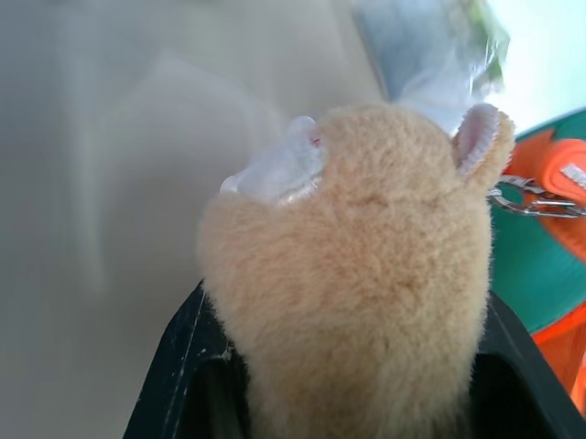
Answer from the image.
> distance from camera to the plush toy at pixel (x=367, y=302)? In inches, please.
2.3 inches
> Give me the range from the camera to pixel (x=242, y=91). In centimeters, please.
19.2 centimeters
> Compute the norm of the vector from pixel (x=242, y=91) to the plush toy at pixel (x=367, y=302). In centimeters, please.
16.3 centimeters
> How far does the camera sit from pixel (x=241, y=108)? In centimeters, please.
18.6 centimeters
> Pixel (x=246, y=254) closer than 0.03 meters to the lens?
No
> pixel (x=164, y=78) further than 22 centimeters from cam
No
